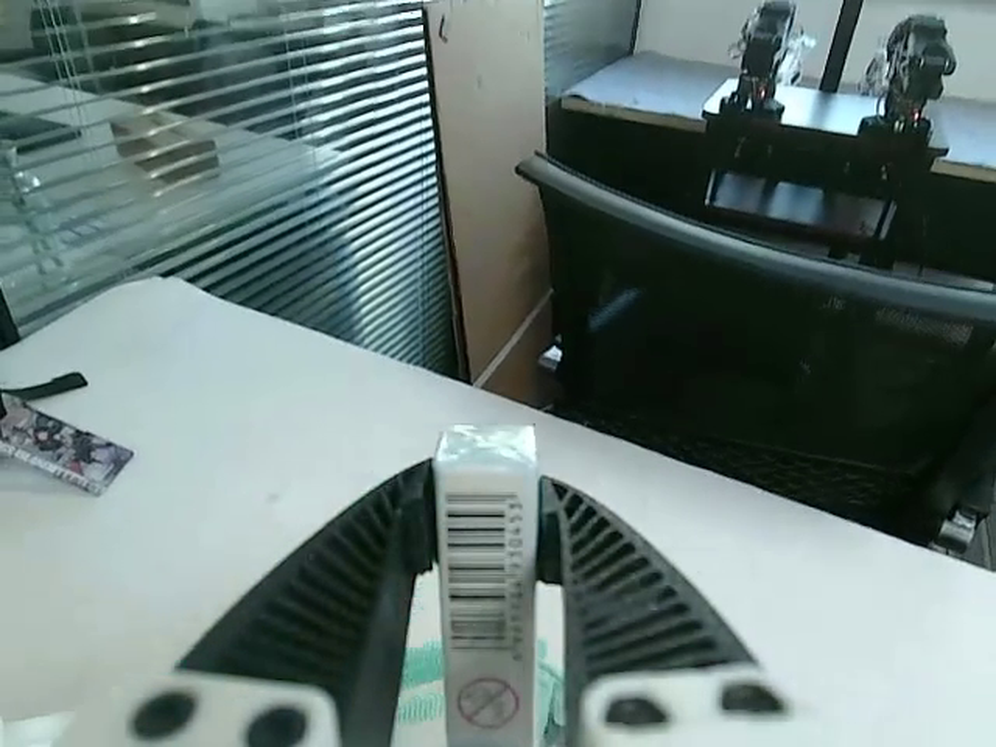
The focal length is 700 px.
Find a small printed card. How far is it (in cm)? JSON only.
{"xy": [63, 444], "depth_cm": 55.8}
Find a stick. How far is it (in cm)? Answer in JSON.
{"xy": [486, 578], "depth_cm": 12.8}
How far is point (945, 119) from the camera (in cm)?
155.2
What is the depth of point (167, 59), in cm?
81.6
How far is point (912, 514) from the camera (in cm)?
70.9
